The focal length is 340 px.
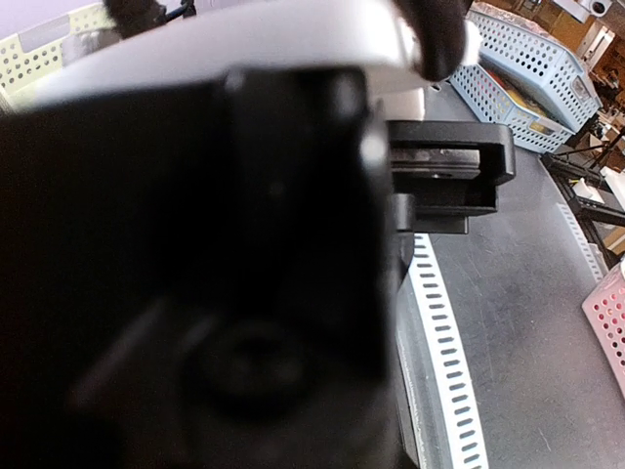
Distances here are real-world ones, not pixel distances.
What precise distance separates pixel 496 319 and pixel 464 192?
0.895 ft

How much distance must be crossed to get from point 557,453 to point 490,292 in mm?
193

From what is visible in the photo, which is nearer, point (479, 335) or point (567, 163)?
point (479, 335)

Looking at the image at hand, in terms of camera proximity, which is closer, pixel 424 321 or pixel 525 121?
pixel 424 321

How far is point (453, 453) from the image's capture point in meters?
0.210

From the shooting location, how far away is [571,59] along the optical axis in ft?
1.170

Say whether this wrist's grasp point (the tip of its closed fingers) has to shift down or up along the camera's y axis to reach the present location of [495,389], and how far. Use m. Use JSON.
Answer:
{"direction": "down", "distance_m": 0.086}

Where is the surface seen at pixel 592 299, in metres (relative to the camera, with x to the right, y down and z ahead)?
(0.379, 0.083, 0.321)

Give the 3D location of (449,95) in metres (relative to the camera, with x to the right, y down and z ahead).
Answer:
(0.283, -0.273, 0.570)

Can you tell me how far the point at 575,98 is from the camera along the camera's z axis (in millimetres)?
416

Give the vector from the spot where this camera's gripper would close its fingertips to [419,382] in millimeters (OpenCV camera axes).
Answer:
(90, 64, 149)

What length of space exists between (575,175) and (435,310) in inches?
22.05

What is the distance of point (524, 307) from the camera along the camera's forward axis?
0.314 m

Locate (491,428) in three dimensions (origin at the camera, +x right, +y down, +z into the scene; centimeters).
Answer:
(16.4, 16.8, 22.7)

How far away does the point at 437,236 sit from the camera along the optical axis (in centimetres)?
33.8

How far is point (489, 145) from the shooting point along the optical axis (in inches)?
2.78

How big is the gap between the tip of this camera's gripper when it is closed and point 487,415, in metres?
0.236

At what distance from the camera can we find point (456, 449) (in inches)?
8.35

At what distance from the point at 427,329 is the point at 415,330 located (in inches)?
0.48

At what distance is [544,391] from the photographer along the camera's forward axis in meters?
0.257

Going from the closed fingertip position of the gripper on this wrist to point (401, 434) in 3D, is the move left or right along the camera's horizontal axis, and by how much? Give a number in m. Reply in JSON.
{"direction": "right", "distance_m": 0.071}

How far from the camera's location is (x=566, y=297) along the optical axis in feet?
1.121

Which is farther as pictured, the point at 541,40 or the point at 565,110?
the point at 565,110

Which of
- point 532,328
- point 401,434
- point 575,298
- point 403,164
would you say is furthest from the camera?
point 575,298

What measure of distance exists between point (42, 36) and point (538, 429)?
0.744 metres

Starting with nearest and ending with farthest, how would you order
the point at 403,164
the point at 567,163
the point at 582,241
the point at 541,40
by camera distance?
the point at 403,164
the point at 541,40
the point at 582,241
the point at 567,163

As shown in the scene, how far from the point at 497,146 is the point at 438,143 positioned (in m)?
0.015
